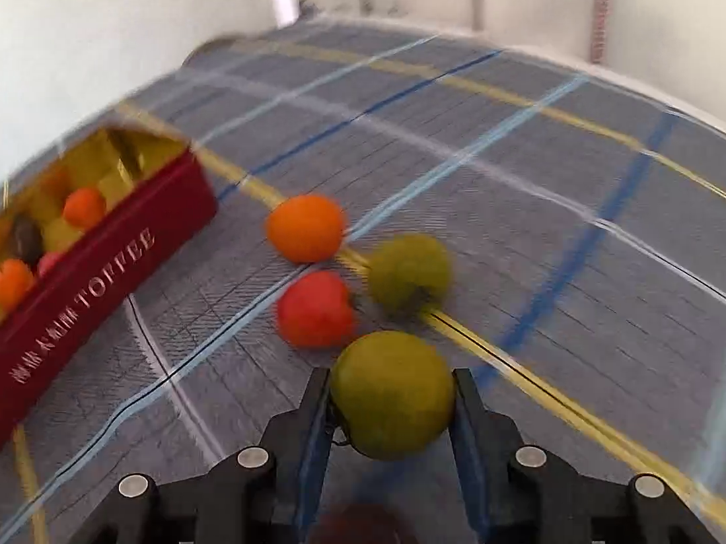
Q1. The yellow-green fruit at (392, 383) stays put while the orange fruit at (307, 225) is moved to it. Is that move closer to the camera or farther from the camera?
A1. Closer.

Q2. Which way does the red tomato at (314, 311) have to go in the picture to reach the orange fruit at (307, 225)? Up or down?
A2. Up.

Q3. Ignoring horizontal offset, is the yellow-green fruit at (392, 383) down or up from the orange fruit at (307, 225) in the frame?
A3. Down.

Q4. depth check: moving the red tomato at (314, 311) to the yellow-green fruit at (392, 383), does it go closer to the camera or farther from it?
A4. Closer.

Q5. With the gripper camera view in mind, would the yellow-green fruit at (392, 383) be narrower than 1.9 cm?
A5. No.

